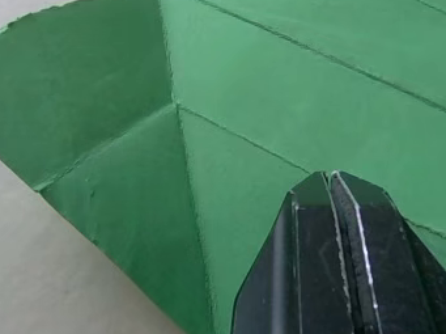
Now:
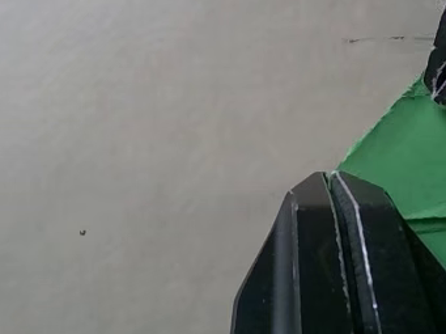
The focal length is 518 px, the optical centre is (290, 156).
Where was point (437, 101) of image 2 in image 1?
moved
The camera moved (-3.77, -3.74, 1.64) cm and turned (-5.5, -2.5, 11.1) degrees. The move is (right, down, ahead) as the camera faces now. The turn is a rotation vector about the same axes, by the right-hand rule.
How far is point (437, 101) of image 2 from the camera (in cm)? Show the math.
Match in image 1: it moved, so can't triangulate
Depth ≈ 10.8 cm
